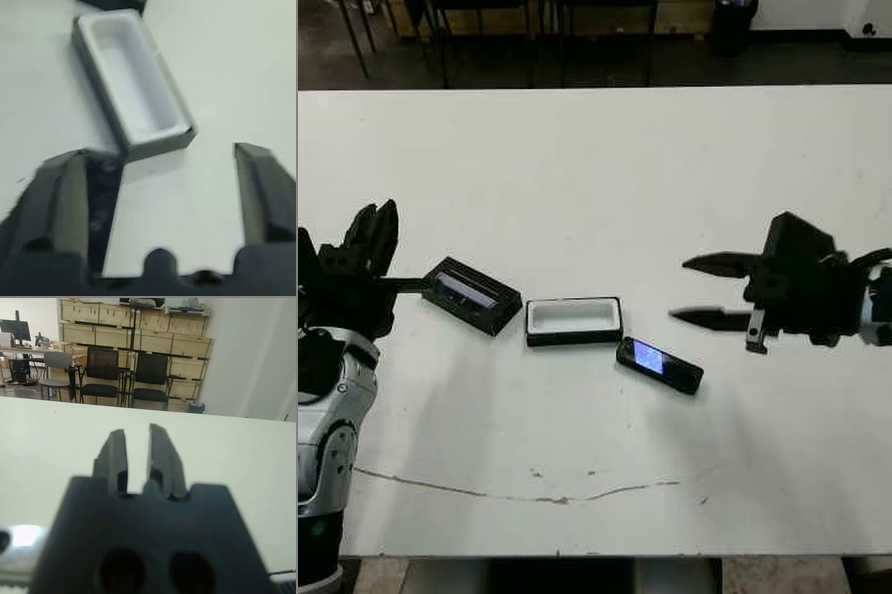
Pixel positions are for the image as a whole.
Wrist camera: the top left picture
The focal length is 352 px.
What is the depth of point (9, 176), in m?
0.199
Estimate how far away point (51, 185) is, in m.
0.089
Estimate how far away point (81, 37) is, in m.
0.234
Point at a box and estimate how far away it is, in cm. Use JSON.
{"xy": [132, 88], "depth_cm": 24.6}
